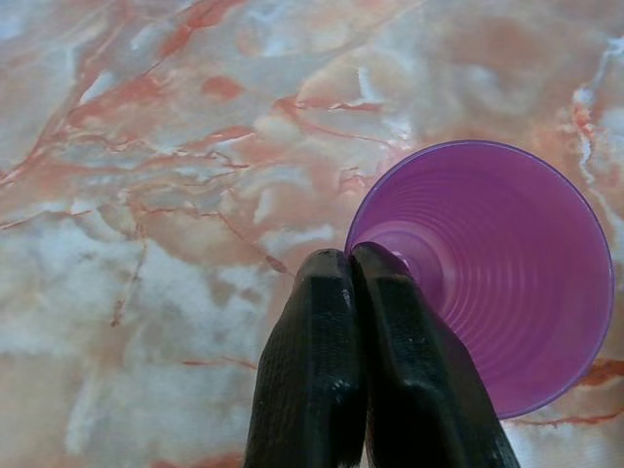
(1) What's the spatial distance between the cup at (x=497, y=273) and the spot at (x=409, y=108)? No need to be exact. Don't use digits.
Solution: thirteen centimetres
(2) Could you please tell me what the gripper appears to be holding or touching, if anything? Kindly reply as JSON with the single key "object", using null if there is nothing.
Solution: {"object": "plastic cup"}
(3) how much further back is the spot at (x=409, y=108) compared to the cup at (x=497, y=273)
No need to be exact. Don't use digits.
Solution: nine centimetres
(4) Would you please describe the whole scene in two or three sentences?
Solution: A purple plastic cup with ridged sides rests on a marble-patterned surface in white, grey and reddish-orange tones. Two black gripper fingers reach up from the bottom of the photo, with their tips close together at the cup's rim.
(5) Tell me if the spot at (x=183, y=314) is nearer to the camera than 38 centimetres. (Y/N)
Solution: Y
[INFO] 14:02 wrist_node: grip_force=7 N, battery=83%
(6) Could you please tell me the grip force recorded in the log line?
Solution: The recorded grip force is 7 N.
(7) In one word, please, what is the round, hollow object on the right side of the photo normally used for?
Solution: Drinking
